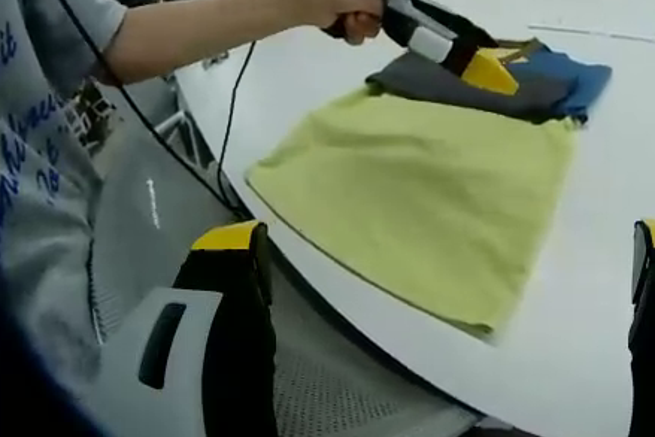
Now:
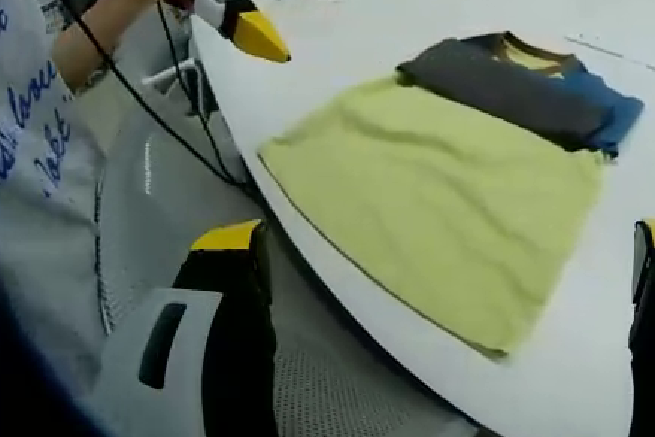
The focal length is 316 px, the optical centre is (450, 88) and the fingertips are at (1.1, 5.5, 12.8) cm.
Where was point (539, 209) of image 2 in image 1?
[511, 183]
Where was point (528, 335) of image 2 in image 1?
[513, 308]
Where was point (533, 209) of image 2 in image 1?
[505, 184]
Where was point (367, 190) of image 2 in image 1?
[346, 192]
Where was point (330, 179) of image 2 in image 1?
[312, 189]
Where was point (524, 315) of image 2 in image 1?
[506, 287]
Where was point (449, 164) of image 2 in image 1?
[422, 158]
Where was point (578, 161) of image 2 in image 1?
[547, 132]
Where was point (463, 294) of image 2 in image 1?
[441, 274]
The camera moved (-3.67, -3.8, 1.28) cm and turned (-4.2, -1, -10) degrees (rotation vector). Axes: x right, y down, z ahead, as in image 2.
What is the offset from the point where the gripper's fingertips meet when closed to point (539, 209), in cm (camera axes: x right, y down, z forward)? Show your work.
In image 1: (511, 183)
Lens distortion: too large to triangulate
Depth ≈ 27.8 cm
Right of the camera ≈ 8.5 cm
Down from the camera ≈ 11.6 cm
Offset = (right, down, depth) − fingertips = (8.5, 11.6, 27.8) − (1.1, 5.5, 12.8) = (7.4, 6.1, 15.0) cm
Between the fingers? no
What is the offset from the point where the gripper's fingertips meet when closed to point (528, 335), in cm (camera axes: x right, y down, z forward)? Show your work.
In image 1: (513, 308)
Lens distortion: too large to triangulate
Depth ≈ 17.7 cm
Right of the camera ≈ 5.8 cm
Down from the camera ≈ 18.5 cm
Offset = (right, down, depth) − fingertips = (5.8, 18.5, 17.7) − (1.1, 5.5, 12.8) = (4.7, 13.0, 4.9) cm
Between the fingers? no
